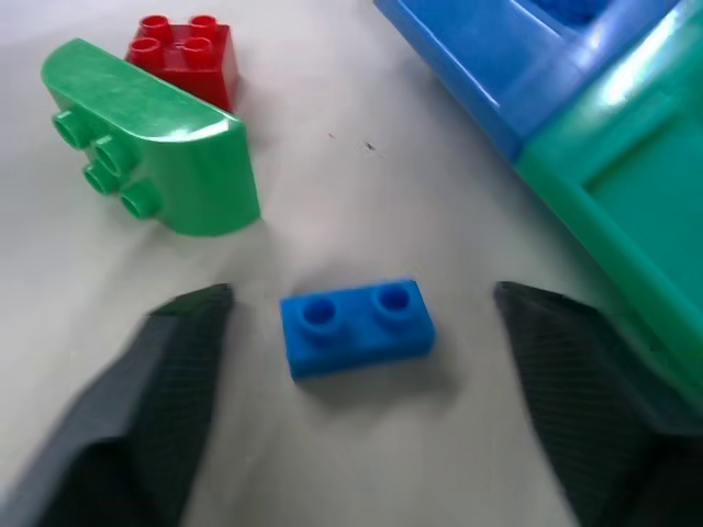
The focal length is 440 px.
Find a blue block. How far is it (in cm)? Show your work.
Position in the image: (356, 326)
Opposite edges: (285, 340), (427, 312)
Apparent size = √((427 − 285)² + (340 − 312)²) = 145 px
True size ≈ 3.1 cm
Depth = focal length × true size ÷ apparent size = 440 × 3.1 ÷ 145 = 9.4 cm
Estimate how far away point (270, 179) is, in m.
0.131
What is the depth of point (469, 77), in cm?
10.6
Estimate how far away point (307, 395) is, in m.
0.092
